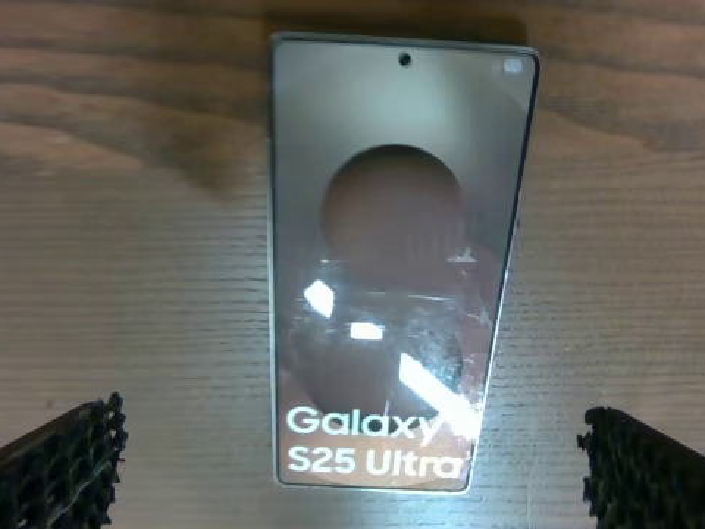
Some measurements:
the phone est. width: 7.7 centimeters
